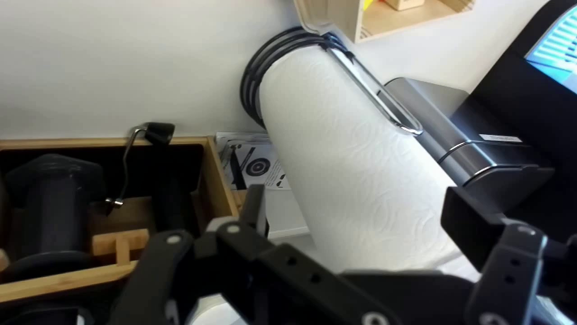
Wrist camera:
Find the distance between the spot at pixel <350, 215> and the camera. I need it in metres. Answer in a sentence.
The spot at pixel <350, 215> has a depth from the camera of 0.270 meters.
distance camera the spot at pixel <482, 17>
I need it in metres. Answer in a sentence.
Relative to the camera, the spot at pixel <482, 17> sits at a depth of 0.533 meters.
From the camera, how far is the spot at pixel <103, 136> (metres)? Answer in a sentence.
Seen from the camera, the spot at pixel <103, 136> lies at a depth of 0.425 meters.
0.3 meters: is the spot at pixel <514, 48> farther than that from the camera? Answer yes or no.
yes
Measure how much further back the spot at pixel <368, 134> is relative to the spot at pixel <212, 240>. I need it in metres. Answer in a sentence.
In this image, the spot at pixel <368, 134> is behind the spot at pixel <212, 240> by roughly 0.184 meters.
Is the spot at pixel <445, 96> out past 0.74 meters from the camera? Answer yes or no.
no
